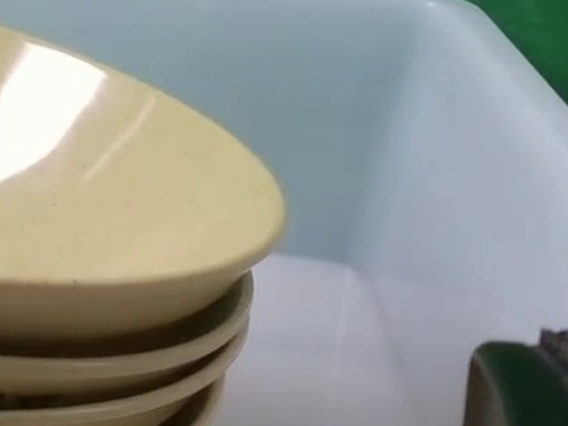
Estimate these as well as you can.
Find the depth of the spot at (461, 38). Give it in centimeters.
approx. 61 centimeters
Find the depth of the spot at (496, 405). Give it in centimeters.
approx. 11 centimeters
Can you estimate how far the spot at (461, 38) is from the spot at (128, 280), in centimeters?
approx. 38 centimeters
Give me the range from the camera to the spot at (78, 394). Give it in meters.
approx. 0.27 meters
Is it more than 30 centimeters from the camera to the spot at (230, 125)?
yes
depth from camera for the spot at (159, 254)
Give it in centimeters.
approx. 36 centimeters
